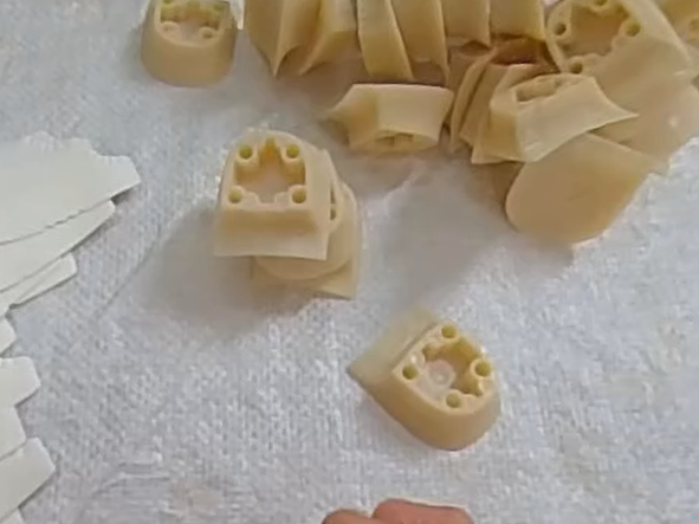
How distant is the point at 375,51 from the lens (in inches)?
12.59

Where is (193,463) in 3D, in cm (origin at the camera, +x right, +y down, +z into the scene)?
(-5.2, 6.7, 27.8)

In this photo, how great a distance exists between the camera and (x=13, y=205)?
296 mm

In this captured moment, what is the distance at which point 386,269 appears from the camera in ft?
1.063

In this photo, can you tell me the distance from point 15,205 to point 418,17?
0.165m

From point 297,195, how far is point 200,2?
116mm

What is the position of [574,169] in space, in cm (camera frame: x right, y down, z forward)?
(8.0, -3.4, 32.3)

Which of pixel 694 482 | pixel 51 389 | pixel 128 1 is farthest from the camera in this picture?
pixel 128 1

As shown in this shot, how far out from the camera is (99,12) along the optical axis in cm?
34.6

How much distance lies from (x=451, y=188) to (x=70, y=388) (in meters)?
0.166

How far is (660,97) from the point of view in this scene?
322 mm

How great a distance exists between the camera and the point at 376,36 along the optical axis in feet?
1.035

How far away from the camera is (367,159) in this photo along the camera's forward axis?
1.119 feet

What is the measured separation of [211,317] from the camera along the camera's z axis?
0.985ft

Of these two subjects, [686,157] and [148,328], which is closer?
[148,328]

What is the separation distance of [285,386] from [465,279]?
0.267 ft

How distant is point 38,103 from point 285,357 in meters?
0.142

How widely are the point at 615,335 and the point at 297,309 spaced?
118mm

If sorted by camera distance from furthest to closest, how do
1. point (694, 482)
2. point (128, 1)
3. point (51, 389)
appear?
point (128, 1)
point (694, 482)
point (51, 389)

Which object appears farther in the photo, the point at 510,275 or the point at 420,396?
the point at 510,275

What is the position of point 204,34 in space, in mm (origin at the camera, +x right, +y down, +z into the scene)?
(-59, -92, 331)

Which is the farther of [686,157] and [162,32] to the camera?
[686,157]

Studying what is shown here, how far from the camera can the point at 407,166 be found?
34.4 cm
